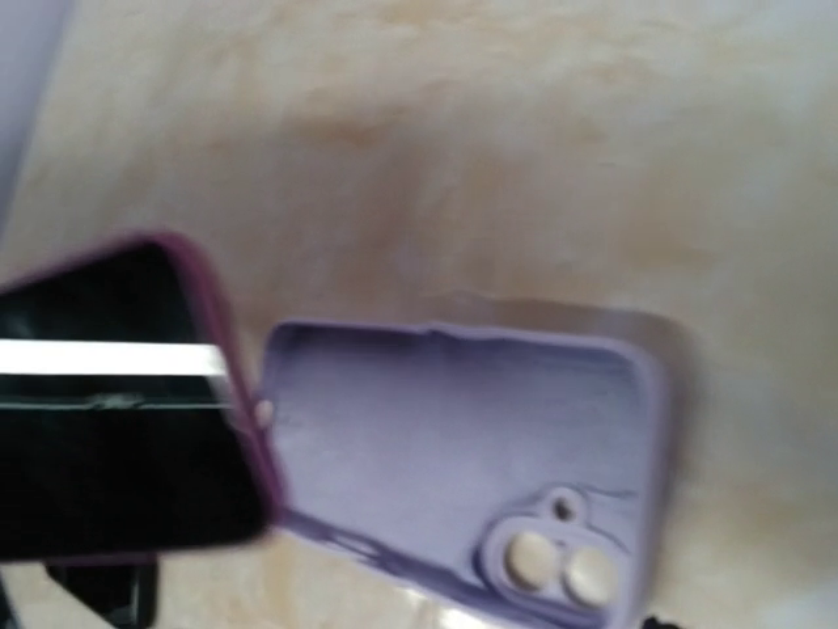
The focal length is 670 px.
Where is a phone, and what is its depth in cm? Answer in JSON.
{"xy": [135, 452], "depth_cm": 13.8}
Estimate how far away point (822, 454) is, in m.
0.129
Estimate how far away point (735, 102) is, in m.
0.155
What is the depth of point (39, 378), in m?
0.141
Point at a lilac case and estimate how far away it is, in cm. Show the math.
Position in the image: (428, 444)
Opposite edges: (445, 596), (473, 328)
Size in pixels = sqrt((473 - 445)**2 + (596 - 328)**2) = 269 px
Actual size ~ 8.0 cm
Depth = focal length * actual size / size in pixels = 670 * 8.0 / 269 = 19.9 cm
